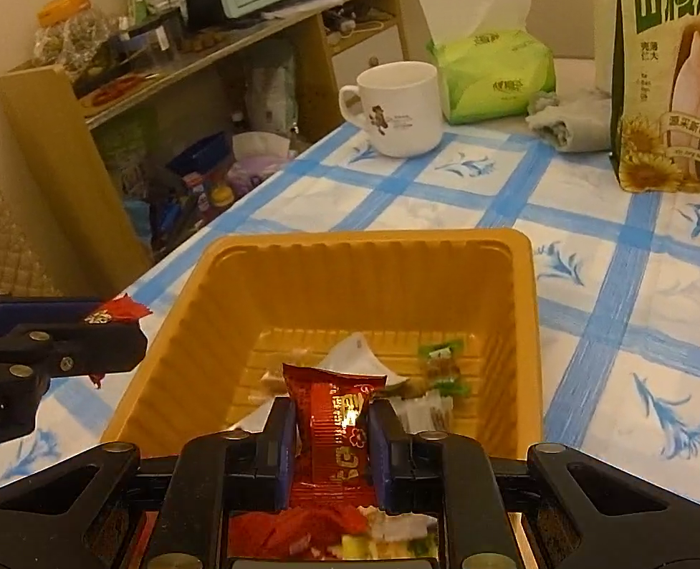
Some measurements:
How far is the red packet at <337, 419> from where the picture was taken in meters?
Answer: 0.139
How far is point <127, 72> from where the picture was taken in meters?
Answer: 0.914
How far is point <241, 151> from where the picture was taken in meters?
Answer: 1.147
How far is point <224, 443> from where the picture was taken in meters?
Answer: 0.090
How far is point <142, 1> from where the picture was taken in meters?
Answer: 1.026
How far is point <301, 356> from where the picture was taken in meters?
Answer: 0.358
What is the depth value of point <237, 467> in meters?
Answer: 0.088
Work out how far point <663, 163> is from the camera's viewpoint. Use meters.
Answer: 0.409
